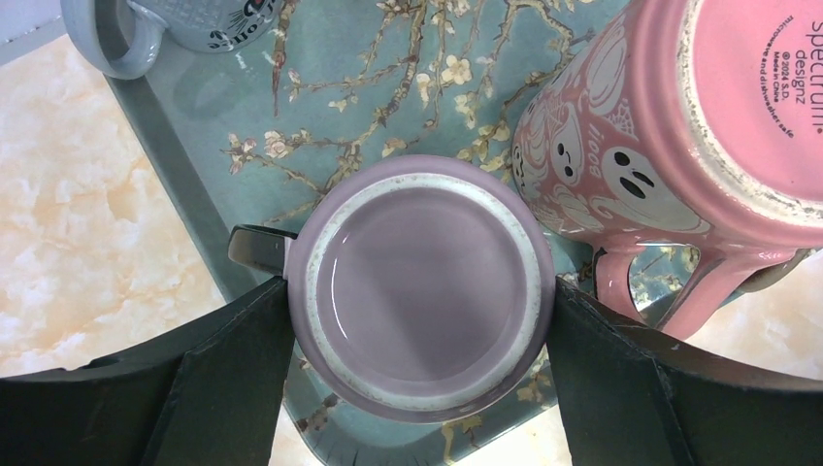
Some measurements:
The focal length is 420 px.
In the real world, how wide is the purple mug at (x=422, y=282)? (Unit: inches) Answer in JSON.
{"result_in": 3.0}
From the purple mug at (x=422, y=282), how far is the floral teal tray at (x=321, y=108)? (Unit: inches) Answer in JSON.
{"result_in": 5.1}
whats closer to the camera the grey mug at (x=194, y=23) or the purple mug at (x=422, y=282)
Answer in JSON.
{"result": "purple mug"}
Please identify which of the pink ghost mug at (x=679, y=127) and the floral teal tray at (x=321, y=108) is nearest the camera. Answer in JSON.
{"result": "pink ghost mug"}
